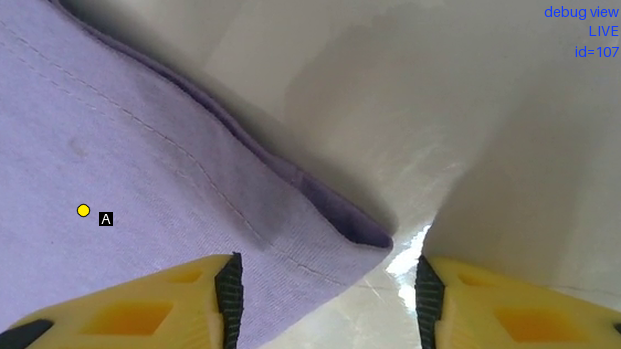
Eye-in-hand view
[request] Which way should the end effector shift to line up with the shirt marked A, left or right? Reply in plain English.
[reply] With respect to the fingers, the shirt marked A is located on the left.
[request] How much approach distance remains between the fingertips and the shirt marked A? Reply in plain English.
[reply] Projected onto the approach axis, the distance from the fingertips to the shirt marked A comes to 2.9 centimeters.
